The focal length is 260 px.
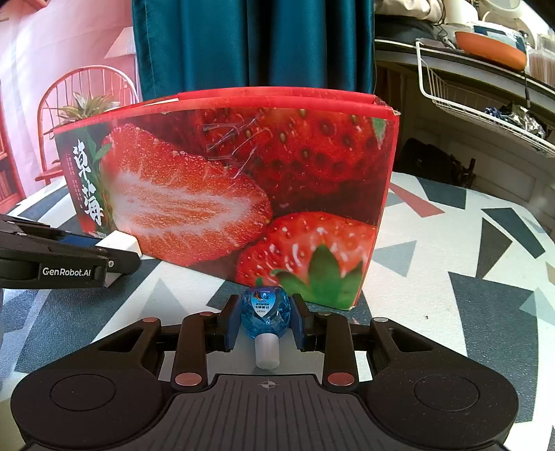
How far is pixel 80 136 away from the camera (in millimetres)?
169

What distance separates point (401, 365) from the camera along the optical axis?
0.187 feet

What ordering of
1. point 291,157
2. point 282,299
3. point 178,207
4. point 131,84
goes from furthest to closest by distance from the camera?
point 131,84 → point 178,207 → point 282,299 → point 291,157

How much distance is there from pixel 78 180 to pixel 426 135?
1.021 metres

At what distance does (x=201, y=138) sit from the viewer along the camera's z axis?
0.437 ft

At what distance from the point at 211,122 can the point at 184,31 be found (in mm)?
416

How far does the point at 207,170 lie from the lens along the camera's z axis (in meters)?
0.144

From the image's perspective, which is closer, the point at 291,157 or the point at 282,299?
the point at 291,157

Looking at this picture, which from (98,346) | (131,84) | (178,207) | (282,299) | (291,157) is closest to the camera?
(98,346)

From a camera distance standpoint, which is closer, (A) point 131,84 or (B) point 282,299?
(B) point 282,299

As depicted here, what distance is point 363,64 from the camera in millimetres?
384

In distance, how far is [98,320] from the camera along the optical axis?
160 millimetres

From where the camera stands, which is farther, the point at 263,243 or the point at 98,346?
the point at 263,243

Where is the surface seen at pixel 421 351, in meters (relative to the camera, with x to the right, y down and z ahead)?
(0.046, 0.032, 0.061)

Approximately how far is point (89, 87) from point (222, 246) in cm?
93.6

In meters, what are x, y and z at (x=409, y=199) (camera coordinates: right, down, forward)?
(0.197, -0.059, 0.313)

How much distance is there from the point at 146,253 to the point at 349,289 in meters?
0.172

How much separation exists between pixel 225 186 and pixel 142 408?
0.404 feet

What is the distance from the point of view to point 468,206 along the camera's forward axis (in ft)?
0.978

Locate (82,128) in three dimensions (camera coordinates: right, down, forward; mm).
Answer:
(-155, -97, 164)

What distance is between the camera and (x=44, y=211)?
32.0 centimetres

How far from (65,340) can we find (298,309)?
0.171 meters

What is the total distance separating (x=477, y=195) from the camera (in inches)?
13.34
